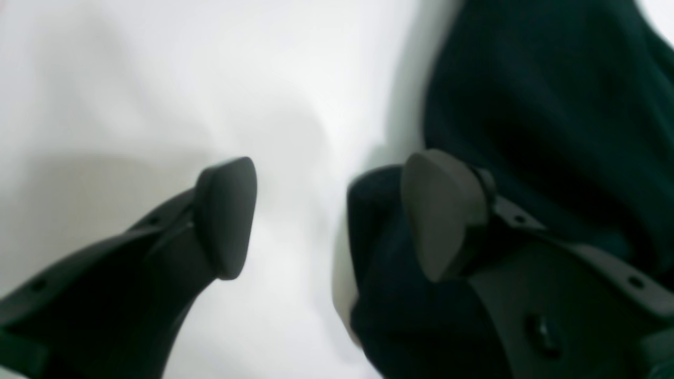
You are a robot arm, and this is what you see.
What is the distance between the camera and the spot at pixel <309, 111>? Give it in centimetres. 19.1 centimetres
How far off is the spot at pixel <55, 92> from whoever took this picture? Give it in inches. 6.7 inches
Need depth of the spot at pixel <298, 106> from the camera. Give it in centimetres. 19.0 centimetres
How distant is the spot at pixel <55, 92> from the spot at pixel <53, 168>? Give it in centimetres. 4.7 centimetres
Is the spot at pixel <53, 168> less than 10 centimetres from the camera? No
